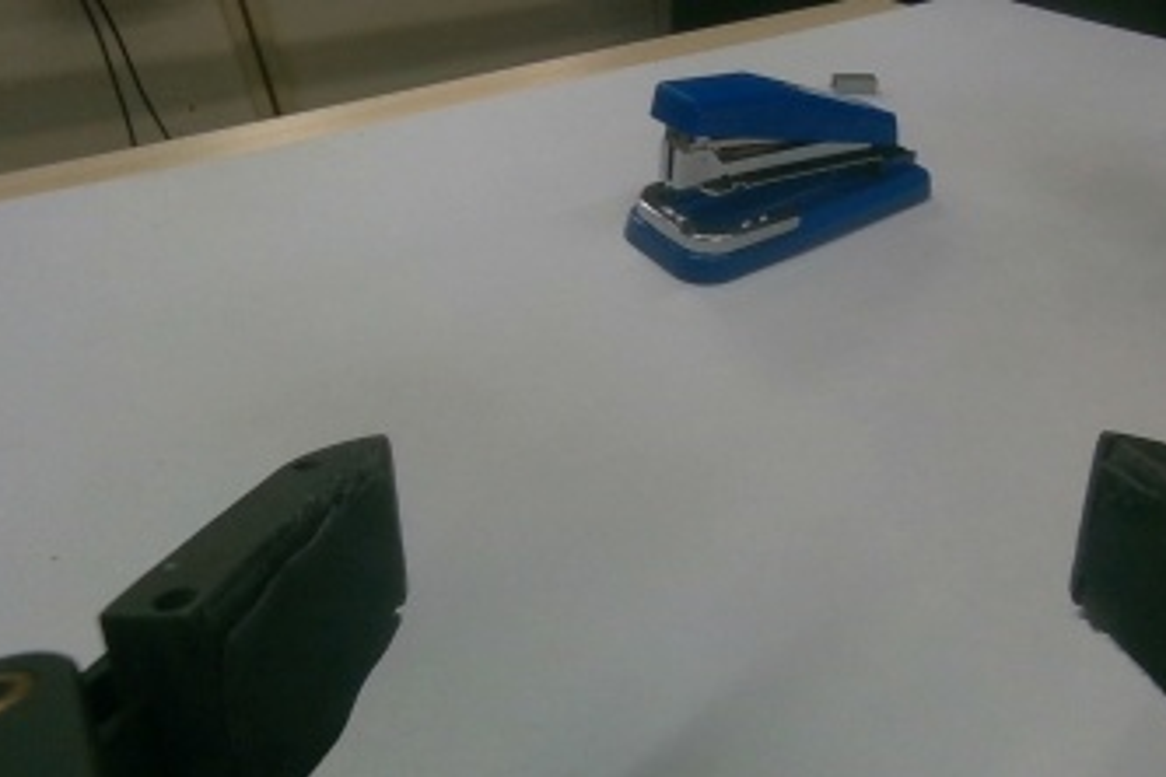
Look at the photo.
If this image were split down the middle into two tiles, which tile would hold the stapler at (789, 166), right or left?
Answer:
right
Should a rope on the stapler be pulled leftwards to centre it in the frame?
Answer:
yes
